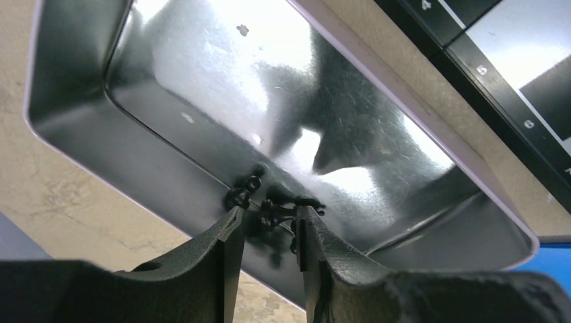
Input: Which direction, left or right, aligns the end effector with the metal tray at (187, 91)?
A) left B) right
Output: A
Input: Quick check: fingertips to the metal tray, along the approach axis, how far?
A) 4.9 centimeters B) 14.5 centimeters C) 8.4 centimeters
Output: A
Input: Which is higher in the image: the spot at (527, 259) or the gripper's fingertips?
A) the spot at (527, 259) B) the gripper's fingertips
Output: B
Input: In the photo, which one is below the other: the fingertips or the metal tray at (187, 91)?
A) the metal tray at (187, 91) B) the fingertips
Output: B
